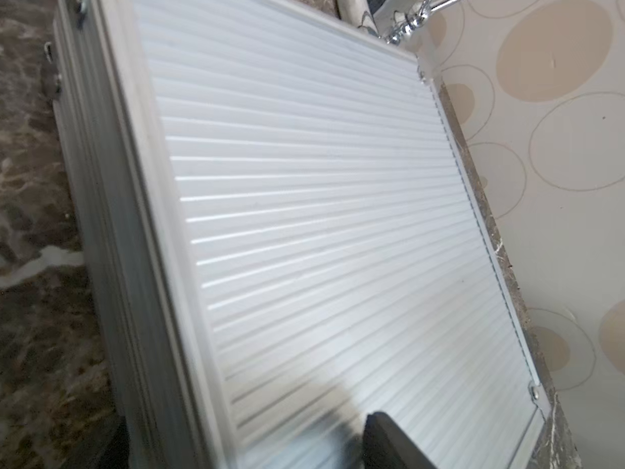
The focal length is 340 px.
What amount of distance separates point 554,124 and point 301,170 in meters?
0.488

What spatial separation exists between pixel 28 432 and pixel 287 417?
79 millimetres

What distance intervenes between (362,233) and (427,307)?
45 millimetres

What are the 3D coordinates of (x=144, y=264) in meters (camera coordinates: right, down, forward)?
(-0.040, 0.007, 0.075)

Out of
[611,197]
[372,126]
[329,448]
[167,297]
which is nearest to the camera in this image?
[167,297]

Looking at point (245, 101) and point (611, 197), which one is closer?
point (245, 101)

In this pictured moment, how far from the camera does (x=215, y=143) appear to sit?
92 millimetres

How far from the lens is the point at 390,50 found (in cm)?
20.9

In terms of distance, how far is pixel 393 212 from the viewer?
0.511 ft

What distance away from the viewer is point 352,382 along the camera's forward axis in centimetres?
10.6

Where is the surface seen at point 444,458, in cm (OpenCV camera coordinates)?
(4.5, 7.4, 13.1)

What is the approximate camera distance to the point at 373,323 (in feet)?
0.399

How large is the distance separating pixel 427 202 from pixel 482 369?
77 millimetres

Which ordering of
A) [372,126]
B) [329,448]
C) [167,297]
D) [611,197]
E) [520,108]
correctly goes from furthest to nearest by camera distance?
[520,108]
[611,197]
[372,126]
[329,448]
[167,297]

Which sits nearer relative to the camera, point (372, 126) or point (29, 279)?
point (29, 279)

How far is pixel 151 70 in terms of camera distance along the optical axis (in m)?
0.083

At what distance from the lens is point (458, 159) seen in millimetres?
242

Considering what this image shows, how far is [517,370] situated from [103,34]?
0.237 meters

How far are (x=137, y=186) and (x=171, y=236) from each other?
0.046 feet

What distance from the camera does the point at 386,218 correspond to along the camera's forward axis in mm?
149

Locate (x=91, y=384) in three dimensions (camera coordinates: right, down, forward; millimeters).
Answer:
(-75, 48, 101)

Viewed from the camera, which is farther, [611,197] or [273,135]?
[611,197]

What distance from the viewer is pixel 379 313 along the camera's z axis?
12.6 cm
